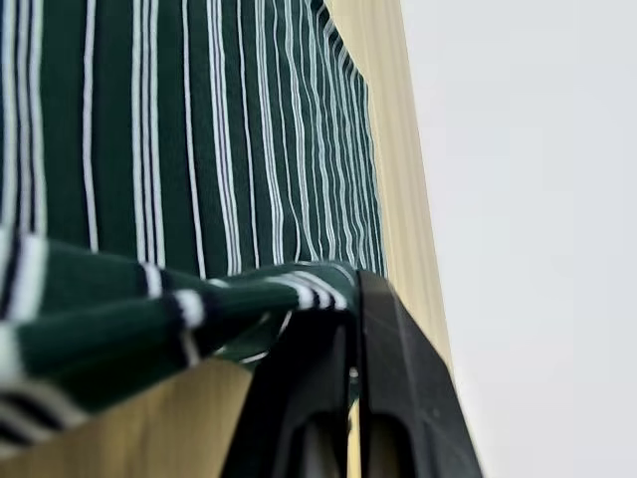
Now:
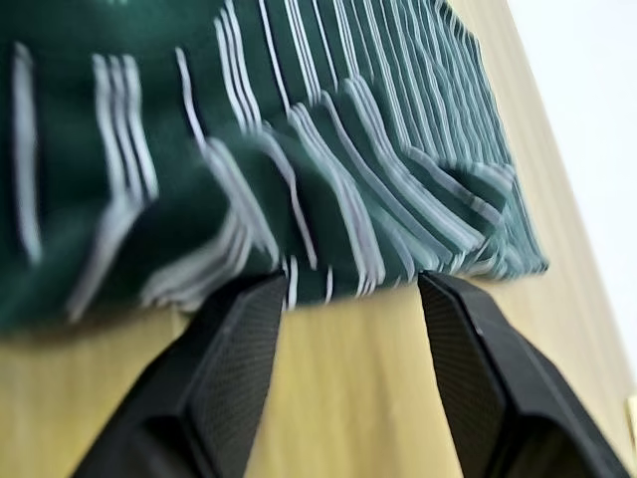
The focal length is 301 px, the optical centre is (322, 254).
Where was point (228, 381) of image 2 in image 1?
on the gripper
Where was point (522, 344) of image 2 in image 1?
on the gripper
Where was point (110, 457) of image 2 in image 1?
on the gripper
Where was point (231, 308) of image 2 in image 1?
on the gripper
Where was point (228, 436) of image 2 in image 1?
on the gripper
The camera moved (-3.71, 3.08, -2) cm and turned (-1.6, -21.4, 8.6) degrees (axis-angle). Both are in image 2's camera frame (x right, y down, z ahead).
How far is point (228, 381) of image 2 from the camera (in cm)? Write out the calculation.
In image 1: it moves with the camera, so can't triangulate
Estimated depth ≈ 6.3 cm
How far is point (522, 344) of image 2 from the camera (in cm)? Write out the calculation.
In image 1: it moves with the camera, so can't triangulate
Estimated depth ≈ 6.2 cm
